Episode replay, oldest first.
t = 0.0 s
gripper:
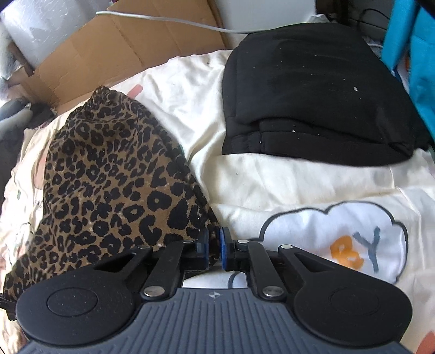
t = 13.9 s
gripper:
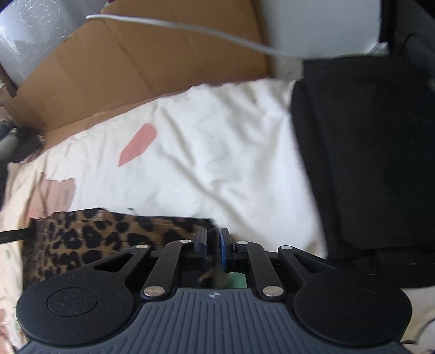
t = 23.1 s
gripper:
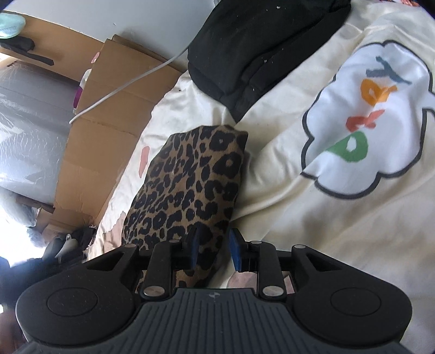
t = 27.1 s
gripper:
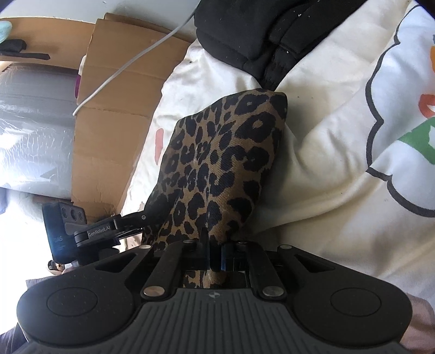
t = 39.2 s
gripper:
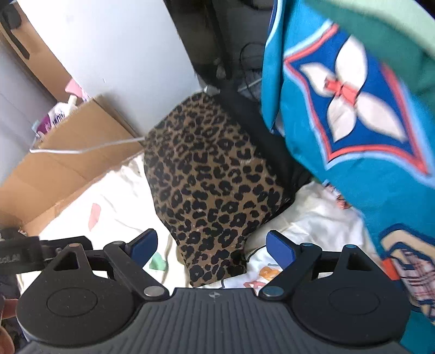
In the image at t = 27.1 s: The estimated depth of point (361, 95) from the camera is 0.09 m.
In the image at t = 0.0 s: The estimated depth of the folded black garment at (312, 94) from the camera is 0.18 m.
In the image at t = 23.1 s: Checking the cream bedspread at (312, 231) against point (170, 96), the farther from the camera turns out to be point (170, 96).
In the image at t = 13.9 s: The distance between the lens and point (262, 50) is 0.23 m.
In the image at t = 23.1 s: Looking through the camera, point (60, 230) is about 0.74 m away.
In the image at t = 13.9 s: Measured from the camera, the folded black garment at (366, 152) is 0.13 m away.
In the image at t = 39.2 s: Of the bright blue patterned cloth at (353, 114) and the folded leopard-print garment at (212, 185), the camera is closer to the bright blue patterned cloth.
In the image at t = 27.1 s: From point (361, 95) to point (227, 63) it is 0.16 m.
